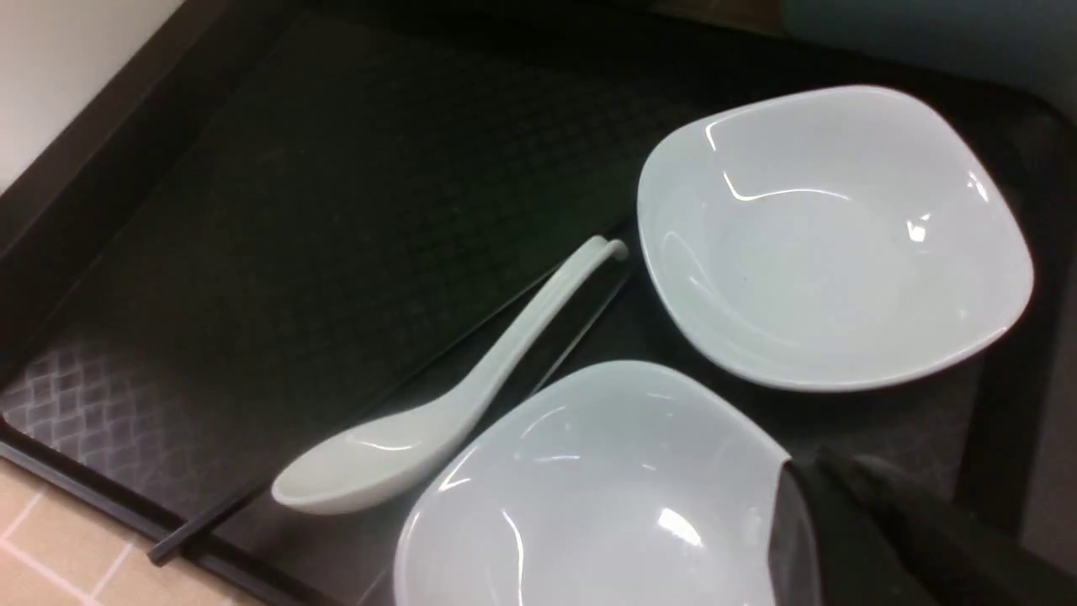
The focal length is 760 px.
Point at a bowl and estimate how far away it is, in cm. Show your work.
Position in the image: (835, 251)
Edges: (655, 286), (1003, 199)
Apparent size = √((1003 − 655)² + (286 − 199)²) = 359 px
Actual size ≈ 12.7 cm
Depth = focal length × actual size / apparent size = 760 × 12.7 / 359 = 26.9 cm
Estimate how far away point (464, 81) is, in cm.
37.7
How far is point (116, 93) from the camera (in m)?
0.365
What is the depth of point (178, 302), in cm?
33.6
